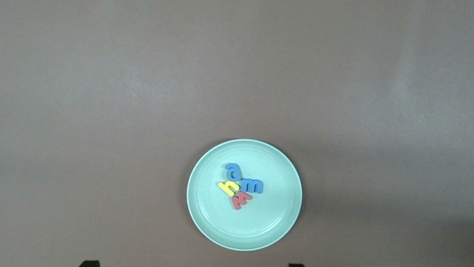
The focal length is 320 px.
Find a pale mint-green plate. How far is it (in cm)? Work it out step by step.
Pixel: (277, 221)
Edge pixels: (187, 195), (302, 195)
Span in the image = 302 - 187 = 115 px
Real span ≈ 20.2 cm
Depth = focal length · real span / span in the image = 320 · 20.2 / 115 = 56.2 cm
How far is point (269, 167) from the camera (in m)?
0.565
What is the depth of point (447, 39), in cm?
52.6
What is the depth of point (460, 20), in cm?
52.2
